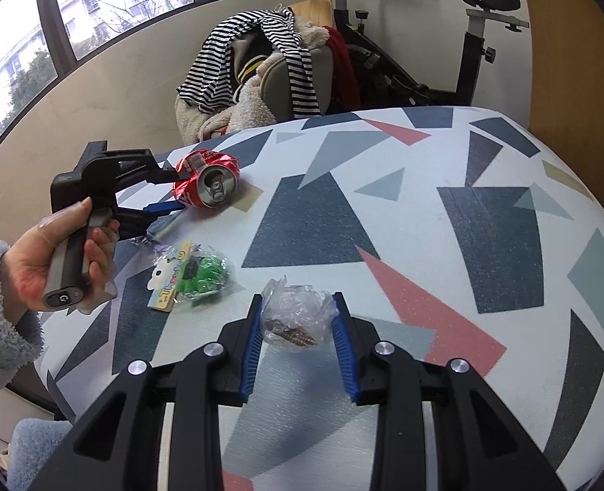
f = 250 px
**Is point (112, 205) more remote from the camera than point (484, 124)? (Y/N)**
N

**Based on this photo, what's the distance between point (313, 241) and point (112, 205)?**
approximately 22.0 cm

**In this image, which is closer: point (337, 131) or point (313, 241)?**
point (313, 241)

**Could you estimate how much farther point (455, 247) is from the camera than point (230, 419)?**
approximately 4.4 cm

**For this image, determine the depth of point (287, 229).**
approximately 24.1 cm

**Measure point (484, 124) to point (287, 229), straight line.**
approximately 36.0 cm

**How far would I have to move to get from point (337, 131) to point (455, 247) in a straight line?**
approximately 27.2 cm

